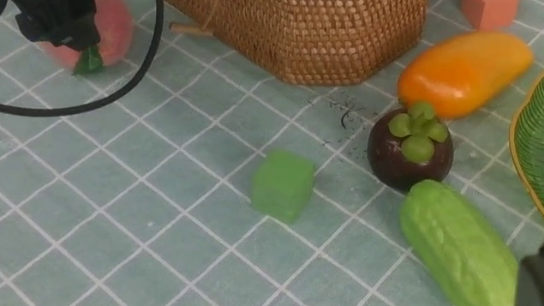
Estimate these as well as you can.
I want to know how far the surface at (324, 193) is from the surface at (89, 59). Use cm.
Answer: 22.2
i need the depth for the surface at (324, 92)
Use cm.
Answer: 65.8
Find the distance between the surface at (211, 11) and the camera. Use cm.
Answer: 67.7
Which is closer to where the photo was taken from, the surface at (500, 251) or the surface at (89, 59)?
Answer: surface at (500, 251)
Checking: how far is the surface at (324, 193) from my camera right now, in cm?
Answer: 58.7
Quick one: depth of the surface at (24, 104), in cm?
Answer: 65.4
What's the distance from my viewpoint to the surface at (287, 106), in cm?
Answer: 64.6
